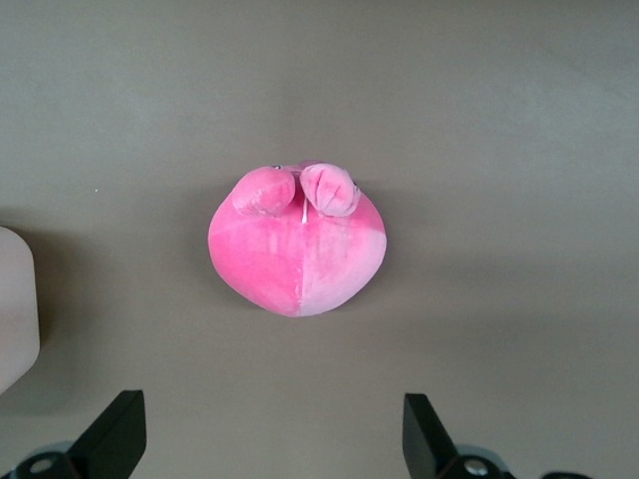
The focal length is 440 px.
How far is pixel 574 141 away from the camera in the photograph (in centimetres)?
53.9

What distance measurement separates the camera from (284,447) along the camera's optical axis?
1.956ft

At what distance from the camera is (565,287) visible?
0.568 m

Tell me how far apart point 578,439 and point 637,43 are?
511mm

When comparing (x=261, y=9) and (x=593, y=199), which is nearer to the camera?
(x=261, y=9)

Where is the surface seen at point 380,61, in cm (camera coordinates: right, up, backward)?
(7.2, 20.9, -51.9)

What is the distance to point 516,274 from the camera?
564 millimetres

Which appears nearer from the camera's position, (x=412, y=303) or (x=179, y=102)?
(x=179, y=102)

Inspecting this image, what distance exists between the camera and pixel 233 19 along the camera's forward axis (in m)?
0.508

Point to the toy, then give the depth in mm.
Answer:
(297, 243), 406 mm

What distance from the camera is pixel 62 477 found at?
0.331ft

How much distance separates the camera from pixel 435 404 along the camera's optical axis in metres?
0.590

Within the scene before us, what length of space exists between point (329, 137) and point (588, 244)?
35.3 cm

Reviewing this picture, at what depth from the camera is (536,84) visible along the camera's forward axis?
527 mm

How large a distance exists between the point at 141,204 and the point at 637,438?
0.731 metres

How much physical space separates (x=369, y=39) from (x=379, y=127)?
10.2 cm

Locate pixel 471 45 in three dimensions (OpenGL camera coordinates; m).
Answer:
(0.178, 0.227, -0.518)

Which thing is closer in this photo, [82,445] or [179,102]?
[82,445]
